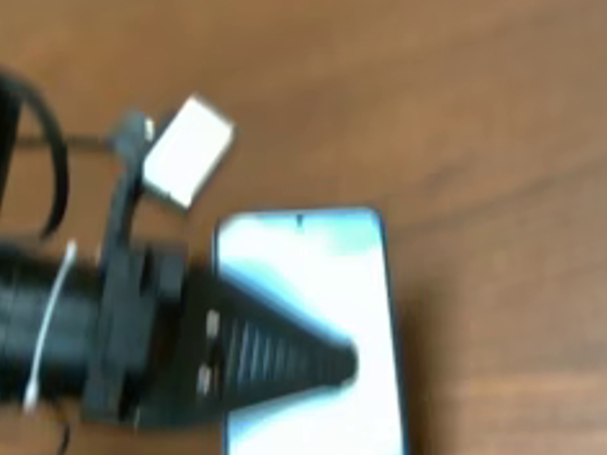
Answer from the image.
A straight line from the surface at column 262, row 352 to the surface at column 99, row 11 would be 490 mm long.
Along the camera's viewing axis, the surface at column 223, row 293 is 328 mm out.
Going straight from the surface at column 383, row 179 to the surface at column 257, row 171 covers 93 mm.
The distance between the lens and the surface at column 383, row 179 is 489 mm.
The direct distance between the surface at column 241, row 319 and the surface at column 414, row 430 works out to 128 mm.
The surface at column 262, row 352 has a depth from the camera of 330 mm.
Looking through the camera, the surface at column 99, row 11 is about 725 mm away.
